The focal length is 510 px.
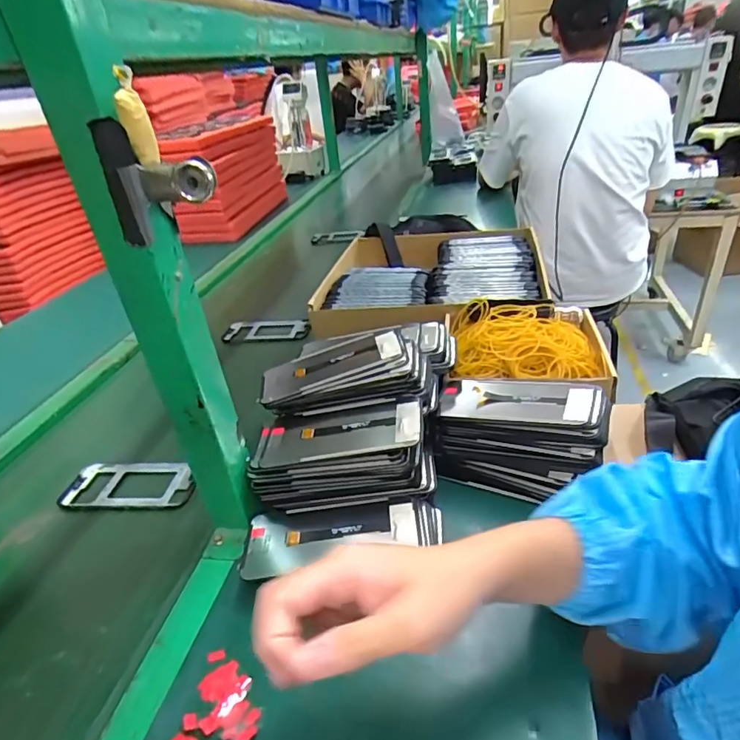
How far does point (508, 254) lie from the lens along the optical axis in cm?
90.6

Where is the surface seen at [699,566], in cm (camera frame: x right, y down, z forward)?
(22.6, 13.5, 33.4)

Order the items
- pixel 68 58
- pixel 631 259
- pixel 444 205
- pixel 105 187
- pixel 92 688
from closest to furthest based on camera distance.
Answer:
pixel 68 58, pixel 105 187, pixel 92 688, pixel 631 259, pixel 444 205

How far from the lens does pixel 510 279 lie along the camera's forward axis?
2.665 feet

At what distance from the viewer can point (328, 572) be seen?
270mm

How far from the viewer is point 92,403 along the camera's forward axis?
102.0 cm

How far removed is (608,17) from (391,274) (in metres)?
1.126

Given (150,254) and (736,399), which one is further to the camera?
(736,399)

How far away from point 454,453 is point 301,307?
3.452 ft

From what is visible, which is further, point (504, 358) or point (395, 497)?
point (504, 358)

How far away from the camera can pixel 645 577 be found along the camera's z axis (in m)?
0.315

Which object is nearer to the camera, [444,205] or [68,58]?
[68,58]

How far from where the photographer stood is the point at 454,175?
1.880 meters

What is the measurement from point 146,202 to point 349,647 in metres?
0.303

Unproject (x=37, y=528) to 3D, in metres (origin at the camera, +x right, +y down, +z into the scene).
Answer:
(-0.370, 0.178, 0.558)

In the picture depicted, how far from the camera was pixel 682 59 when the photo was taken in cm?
209.4

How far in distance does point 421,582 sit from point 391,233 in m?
0.864

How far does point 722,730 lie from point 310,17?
942 mm

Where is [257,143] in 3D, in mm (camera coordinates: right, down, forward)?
(-357, -715, 1676)

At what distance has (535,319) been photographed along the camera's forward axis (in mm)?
624

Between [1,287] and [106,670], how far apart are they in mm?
2379

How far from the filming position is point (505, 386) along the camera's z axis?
1.773ft

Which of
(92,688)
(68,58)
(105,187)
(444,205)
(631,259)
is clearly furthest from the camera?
(444,205)
